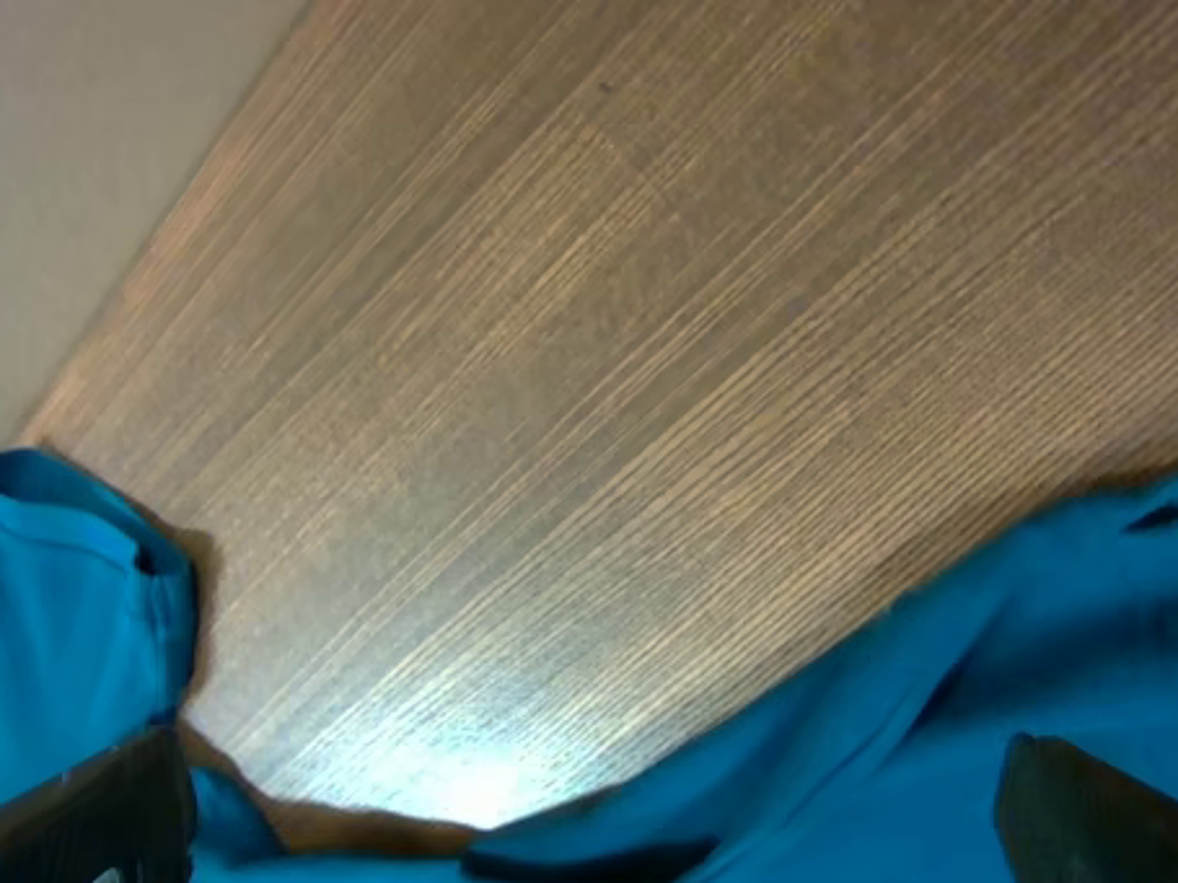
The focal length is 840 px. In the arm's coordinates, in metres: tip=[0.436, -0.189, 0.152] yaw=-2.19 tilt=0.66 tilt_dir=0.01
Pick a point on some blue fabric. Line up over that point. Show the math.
Blue fabric: at (1114, 633)
Spot straight below the gripper: (848, 632)
Error right in the image ≈ 0.067 m
Error up in the image ≈ 0.004 m
Image right, in the arm's axes = (cos(yaw), sin(yaw)) = (cos(-2.19), sin(-2.19)) = (-0.580, -0.814)
Image up, in the arm's axes = (-sin(yaw), cos(yaw)) = (0.814, -0.580)
Move = error right × image right + error up × image up = 0.067 × (-0.580, -0.814) + 0.004 × (0.814, -0.580) = (-0.036, -0.057) m
Target = tip + move = (0.436, -0.189) + (-0.036, -0.057) = (0.400, -0.246) m
Length of the move = √((-0.036)² + (-0.057)²) = 0.067 m
Already lined up (within 0.02 m)? 0.067 ≥ 0.02, so no
